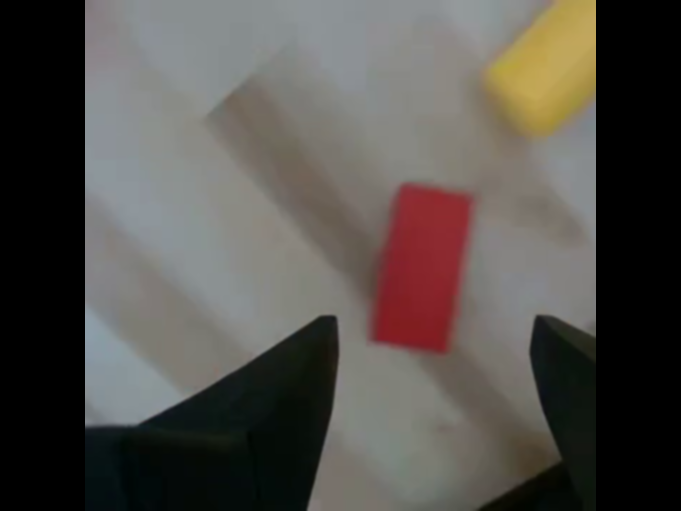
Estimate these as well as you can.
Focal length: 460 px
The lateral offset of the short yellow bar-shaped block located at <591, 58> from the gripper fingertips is 2 inches right.
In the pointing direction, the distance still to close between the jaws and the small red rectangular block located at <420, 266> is 3 inches.
